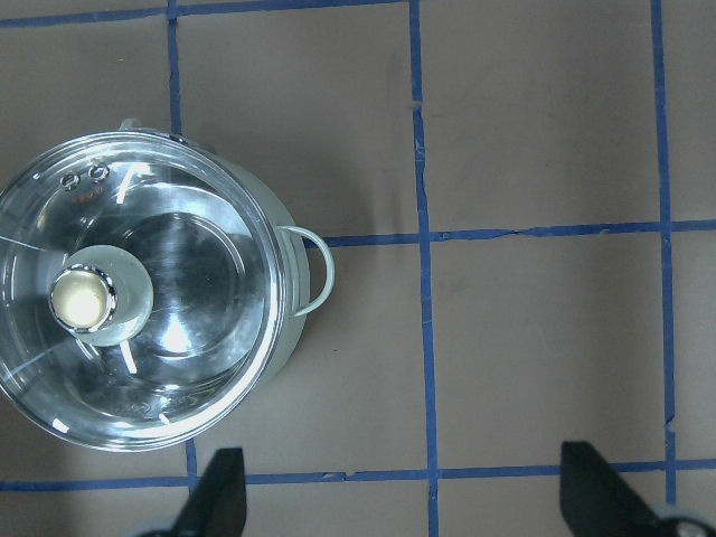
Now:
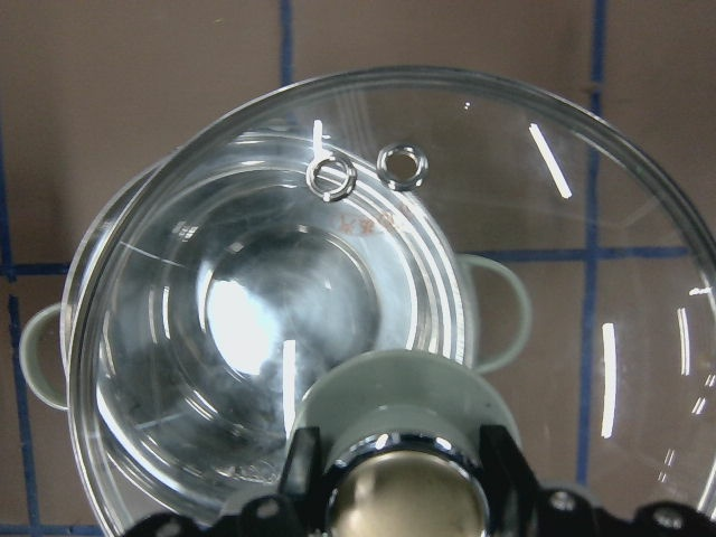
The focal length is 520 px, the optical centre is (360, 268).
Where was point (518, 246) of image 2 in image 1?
[364, 233]
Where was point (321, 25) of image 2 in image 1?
[200, 64]
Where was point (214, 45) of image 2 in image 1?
[117, 82]
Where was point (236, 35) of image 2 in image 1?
[134, 74]
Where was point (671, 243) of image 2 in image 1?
[488, 226]
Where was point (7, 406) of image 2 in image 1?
out of view
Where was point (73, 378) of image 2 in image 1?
out of view
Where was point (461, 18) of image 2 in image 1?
[309, 56]
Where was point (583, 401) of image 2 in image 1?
[426, 360]
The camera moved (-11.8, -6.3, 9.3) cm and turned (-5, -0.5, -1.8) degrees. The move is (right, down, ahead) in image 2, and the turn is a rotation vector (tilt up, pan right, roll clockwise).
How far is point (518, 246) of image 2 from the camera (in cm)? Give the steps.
Match in image 1: (364, 233)
Lens distortion: small
With the camera's turn undone = (364, 233) rotated by (5, 0.5, 1.8) degrees = (370, 187)
Parallax in x = 370 - 518 = -148 px
Pixels from centre = 370 - 360 = 10 px
Depth = (focal length · move right - pixels from centre · move ahead) / parallax = (520 · (-11.8) - 10 · 9.3) / (-148) = (-6136 - 93) / (-148) = -6229 / (-148) = 42.1 cm
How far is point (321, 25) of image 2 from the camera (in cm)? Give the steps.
Match in image 1: (200, 64)
Lens distortion: small
With the camera's turn undone = (200, 64) rotated by (5, 0.5, 1.8) degrees = (206, 5)
Parallax in x = 206 - 321 = -115 px
Pixels from centre = 206 - 360 = -154 px
Depth = (focal length · move right - pixels from centre · move ahead) / parallax = (520 · (-11.8) - (-154) · 9.3) / (-115) = (-6136 - (-1432.2)) / (-115) = -4703.8 / (-115) = 40.9 cm
